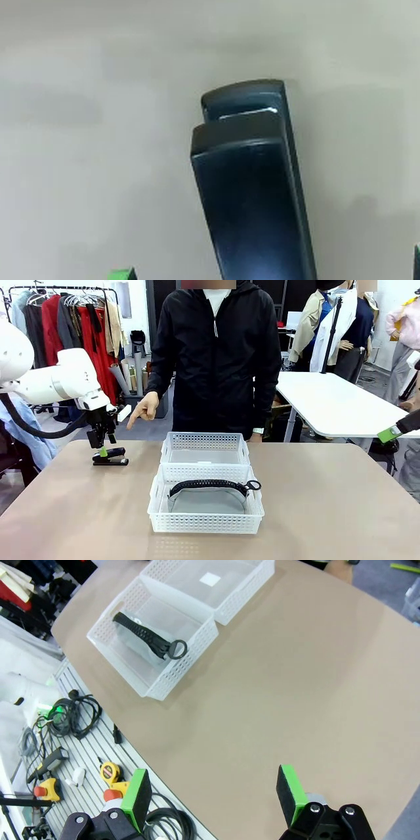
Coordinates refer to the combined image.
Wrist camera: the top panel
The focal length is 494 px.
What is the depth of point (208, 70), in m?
0.19
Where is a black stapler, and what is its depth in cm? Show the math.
Position in the image: (257, 245)
Endpoints: (213, 244), (308, 228)
Span in pixels = sqrt((308 - 213)**2 + (244 - 228)**2) = 96 px
True span ~ 2.9 cm
Depth = focal length * true span / span in pixels = 494 * 2.9 / 96 = 14.9 cm
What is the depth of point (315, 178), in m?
0.20
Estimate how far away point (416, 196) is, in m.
0.20
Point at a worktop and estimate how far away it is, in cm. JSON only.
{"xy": [416, 2], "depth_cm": 18.3}
